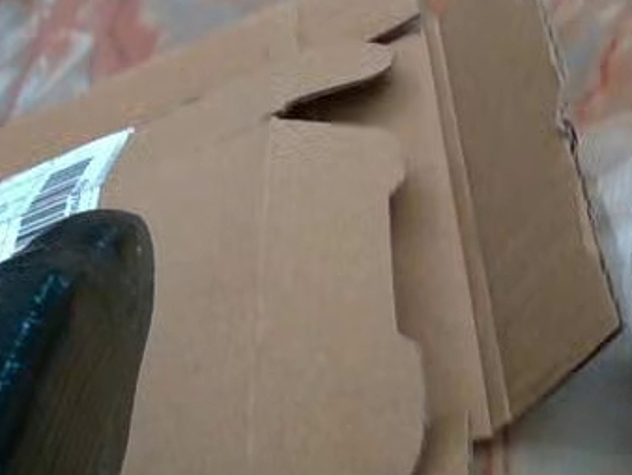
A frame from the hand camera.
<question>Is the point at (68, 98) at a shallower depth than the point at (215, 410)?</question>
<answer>no</answer>
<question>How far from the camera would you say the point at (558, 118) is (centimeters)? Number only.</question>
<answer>13.9</answer>
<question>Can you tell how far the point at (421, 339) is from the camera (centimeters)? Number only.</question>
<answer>12.1</answer>
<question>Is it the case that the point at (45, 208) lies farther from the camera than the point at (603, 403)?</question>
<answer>yes</answer>
